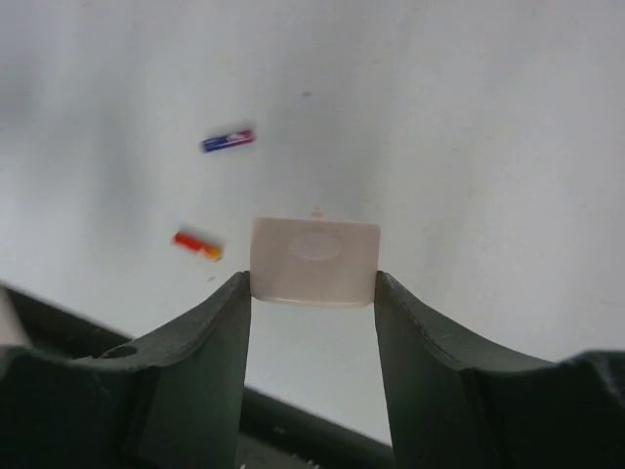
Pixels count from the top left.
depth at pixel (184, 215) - 12.9 in
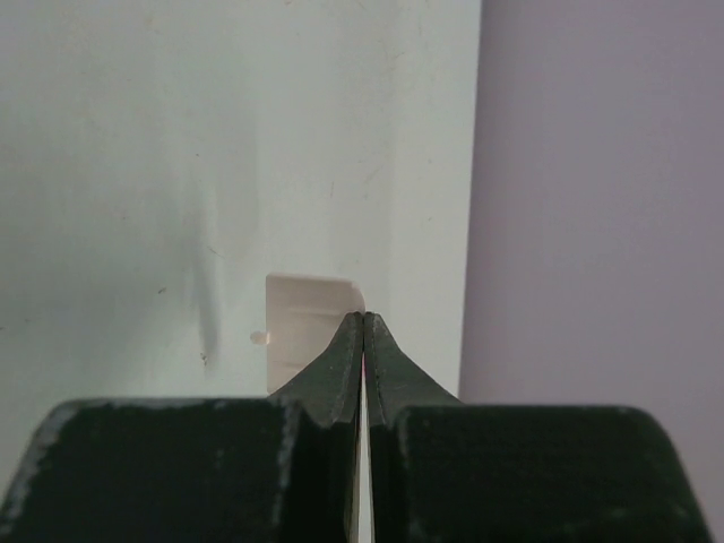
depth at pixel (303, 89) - 8.4 in
